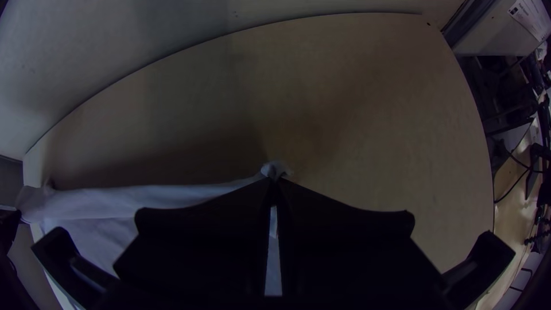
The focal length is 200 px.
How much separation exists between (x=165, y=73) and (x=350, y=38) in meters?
0.222

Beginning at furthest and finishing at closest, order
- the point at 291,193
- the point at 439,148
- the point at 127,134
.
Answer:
the point at 127,134
the point at 439,148
the point at 291,193

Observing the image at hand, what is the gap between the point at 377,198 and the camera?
15.9 cm

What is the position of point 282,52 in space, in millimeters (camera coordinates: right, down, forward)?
(8, -83, 198)

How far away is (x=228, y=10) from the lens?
19.1 centimetres

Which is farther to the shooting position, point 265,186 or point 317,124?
point 317,124

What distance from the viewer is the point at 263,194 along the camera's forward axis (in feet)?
0.238

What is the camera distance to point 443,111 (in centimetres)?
17.3

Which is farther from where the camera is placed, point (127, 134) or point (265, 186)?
point (127, 134)

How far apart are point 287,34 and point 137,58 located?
20.3cm

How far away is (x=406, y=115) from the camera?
175mm

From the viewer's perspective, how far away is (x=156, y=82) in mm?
201

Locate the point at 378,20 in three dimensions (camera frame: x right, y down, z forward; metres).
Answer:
(0.137, -0.145, 0.204)

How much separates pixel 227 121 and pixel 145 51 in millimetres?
160

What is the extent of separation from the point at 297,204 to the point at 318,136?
4.77 inches

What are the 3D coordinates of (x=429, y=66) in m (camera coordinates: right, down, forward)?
(0.200, -0.083, 0.186)

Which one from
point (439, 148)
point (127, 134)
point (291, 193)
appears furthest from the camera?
point (127, 134)

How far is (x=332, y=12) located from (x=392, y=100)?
13.7 cm

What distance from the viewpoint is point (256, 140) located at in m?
0.179

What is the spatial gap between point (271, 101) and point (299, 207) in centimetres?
13.8

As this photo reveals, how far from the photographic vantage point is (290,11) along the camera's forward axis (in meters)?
0.209

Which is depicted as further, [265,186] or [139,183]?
[139,183]

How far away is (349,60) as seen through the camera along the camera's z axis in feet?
0.630
